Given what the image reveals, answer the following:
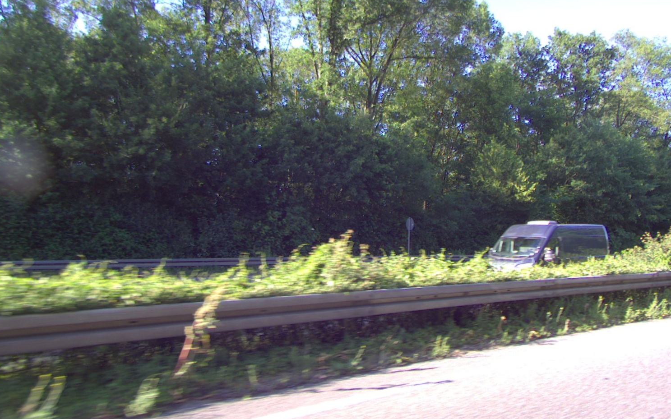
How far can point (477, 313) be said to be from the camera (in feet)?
22.1

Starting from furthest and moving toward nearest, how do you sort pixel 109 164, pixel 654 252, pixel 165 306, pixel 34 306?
1. pixel 109 164
2. pixel 654 252
3. pixel 165 306
4. pixel 34 306

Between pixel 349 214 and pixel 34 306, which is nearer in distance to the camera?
pixel 34 306

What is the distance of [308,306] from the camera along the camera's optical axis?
5.03m

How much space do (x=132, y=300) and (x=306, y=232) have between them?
822 inches

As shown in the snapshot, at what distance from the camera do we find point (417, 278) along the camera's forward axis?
6.15m

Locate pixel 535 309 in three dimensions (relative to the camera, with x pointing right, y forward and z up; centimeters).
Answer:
(344, 781, -167)

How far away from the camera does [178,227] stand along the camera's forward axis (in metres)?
21.2

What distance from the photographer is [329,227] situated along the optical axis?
86.4 feet

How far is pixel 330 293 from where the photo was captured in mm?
5231

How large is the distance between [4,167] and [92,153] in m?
3.76

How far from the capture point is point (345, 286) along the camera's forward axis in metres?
5.37

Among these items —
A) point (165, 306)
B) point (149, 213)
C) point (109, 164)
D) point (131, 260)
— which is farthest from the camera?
point (149, 213)

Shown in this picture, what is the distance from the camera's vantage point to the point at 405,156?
99.6 feet

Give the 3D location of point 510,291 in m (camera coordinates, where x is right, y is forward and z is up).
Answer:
(2.76, 7.17, -1.25)

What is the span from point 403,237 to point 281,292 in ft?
83.6

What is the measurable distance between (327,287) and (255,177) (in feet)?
64.0

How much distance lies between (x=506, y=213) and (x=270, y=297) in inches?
1320

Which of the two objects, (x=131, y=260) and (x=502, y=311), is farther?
(x=131, y=260)

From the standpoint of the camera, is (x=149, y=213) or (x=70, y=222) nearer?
(x=70, y=222)

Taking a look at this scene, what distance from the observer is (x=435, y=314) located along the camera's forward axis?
7.15 m

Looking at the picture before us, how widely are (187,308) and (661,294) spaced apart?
10393 mm

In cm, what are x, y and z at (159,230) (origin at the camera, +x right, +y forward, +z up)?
(-836, 2053, -96)
